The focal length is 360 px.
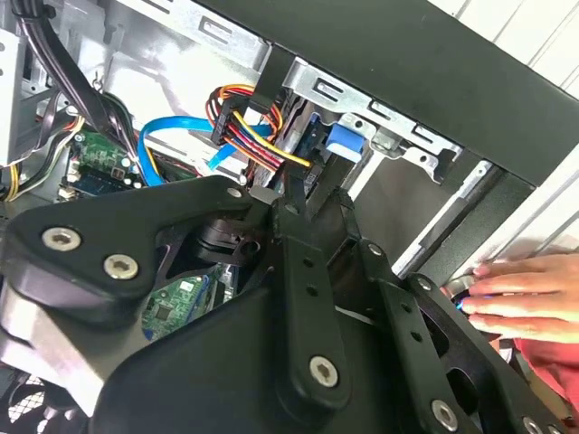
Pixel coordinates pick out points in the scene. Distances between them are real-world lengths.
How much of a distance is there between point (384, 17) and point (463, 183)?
0.082 metres

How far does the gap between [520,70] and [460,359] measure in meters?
0.110

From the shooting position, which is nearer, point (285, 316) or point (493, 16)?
point (285, 316)

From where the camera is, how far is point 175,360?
6.0cm

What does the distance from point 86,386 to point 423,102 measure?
13.9 cm

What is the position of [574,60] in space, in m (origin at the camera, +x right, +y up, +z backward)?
(0.237, 0.128, -0.293)

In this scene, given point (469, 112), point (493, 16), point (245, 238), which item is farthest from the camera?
point (493, 16)

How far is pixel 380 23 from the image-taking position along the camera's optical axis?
12.6 centimetres

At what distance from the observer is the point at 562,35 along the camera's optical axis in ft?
0.928

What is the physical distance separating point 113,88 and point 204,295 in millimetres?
213

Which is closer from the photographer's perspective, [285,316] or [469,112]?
[285,316]

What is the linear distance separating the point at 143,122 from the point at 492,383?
0.318m

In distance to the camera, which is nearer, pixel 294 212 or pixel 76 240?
pixel 76 240

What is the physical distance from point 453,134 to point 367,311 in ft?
0.295

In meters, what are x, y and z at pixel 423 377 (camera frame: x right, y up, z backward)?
(0.027, -0.033, -0.071)

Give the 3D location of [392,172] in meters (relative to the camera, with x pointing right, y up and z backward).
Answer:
(0.081, 0.034, -0.279)

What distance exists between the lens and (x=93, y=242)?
0.069m

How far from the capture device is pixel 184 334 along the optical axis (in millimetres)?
66

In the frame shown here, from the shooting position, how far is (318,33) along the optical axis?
0.127 m

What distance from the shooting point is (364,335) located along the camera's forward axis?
0.085 m

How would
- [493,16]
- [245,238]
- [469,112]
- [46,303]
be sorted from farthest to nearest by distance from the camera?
[493,16]
[469,112]
[245,238]
[46,303]

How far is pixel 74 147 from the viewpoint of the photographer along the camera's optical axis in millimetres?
310

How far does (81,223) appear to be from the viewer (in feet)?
0.234
